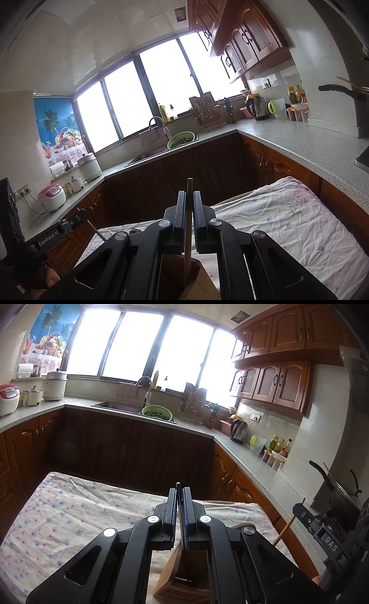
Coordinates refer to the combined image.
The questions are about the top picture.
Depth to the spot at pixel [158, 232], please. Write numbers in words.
seven centimetres
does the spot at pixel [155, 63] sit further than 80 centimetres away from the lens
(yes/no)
yes
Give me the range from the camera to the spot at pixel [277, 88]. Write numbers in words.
one hundred three centimetres
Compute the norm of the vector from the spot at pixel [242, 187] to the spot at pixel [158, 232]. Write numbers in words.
one hundred thirty-eight centimetres
